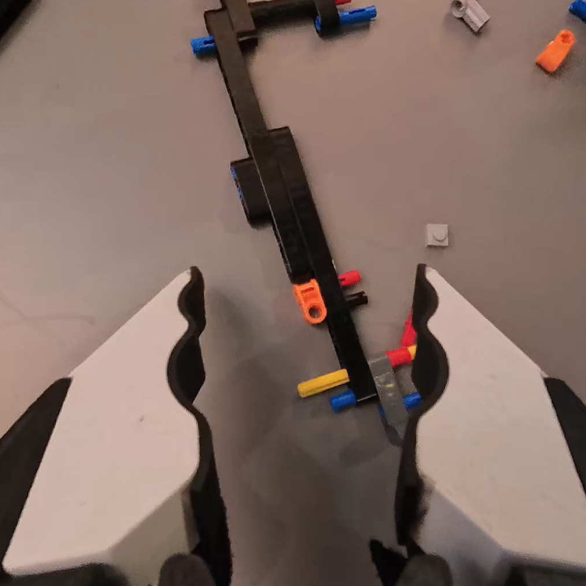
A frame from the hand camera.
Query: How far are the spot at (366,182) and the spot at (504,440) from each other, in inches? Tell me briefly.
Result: 4.8 inches
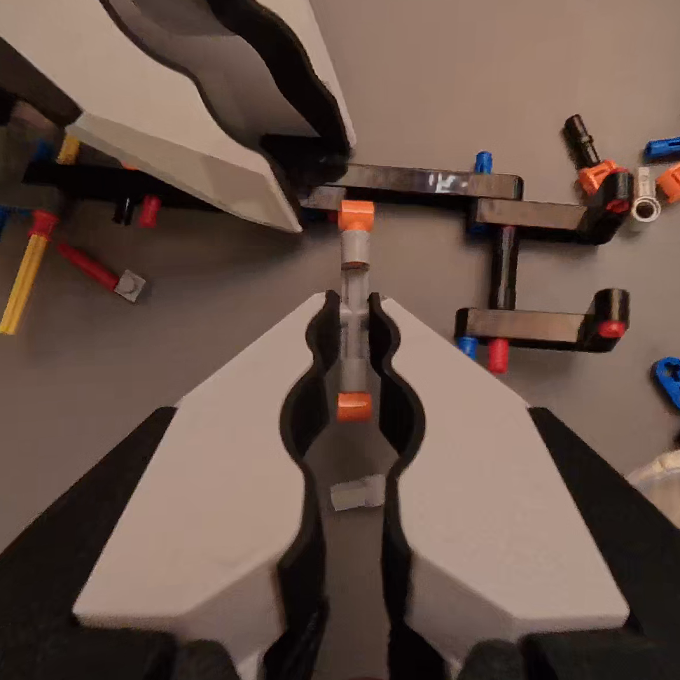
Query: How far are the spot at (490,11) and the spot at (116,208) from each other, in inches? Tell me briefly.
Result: 5.1 inches
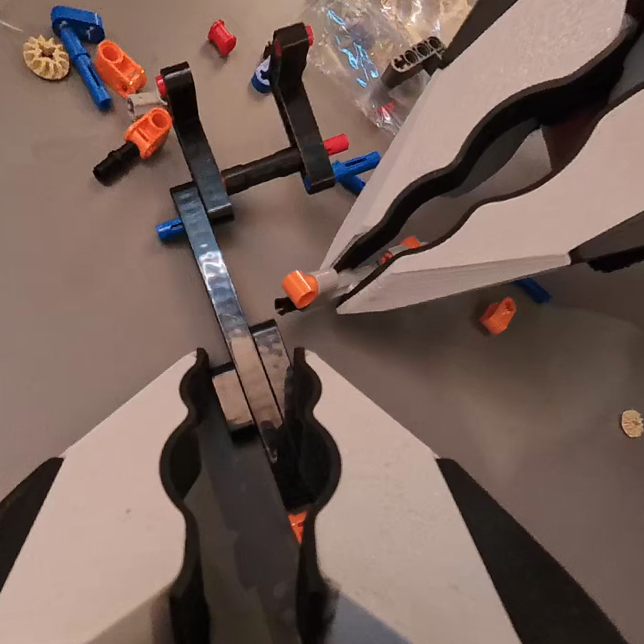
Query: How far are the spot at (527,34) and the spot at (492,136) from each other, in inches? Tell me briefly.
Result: 0.9 inches
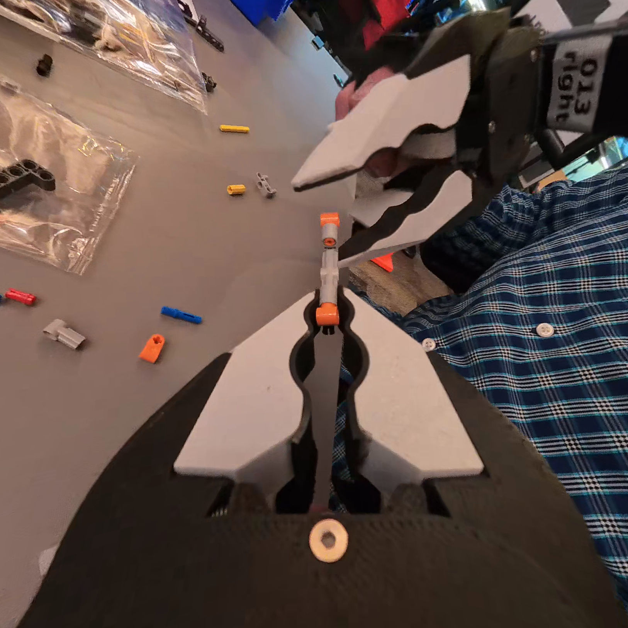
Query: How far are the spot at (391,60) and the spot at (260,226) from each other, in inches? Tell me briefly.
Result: 6.6 inches
